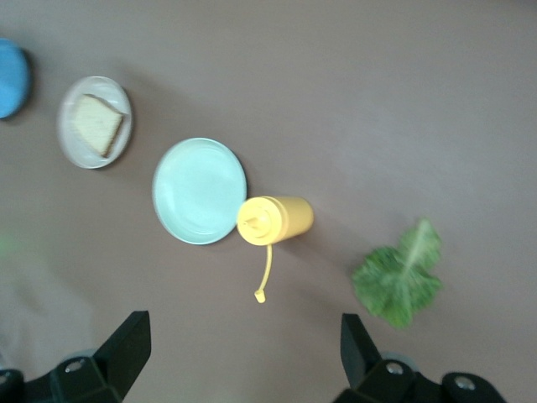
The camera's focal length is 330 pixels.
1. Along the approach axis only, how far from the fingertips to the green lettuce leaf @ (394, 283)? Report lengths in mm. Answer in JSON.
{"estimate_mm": 316}
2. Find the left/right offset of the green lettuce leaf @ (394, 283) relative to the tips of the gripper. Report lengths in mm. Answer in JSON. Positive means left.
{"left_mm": -202}
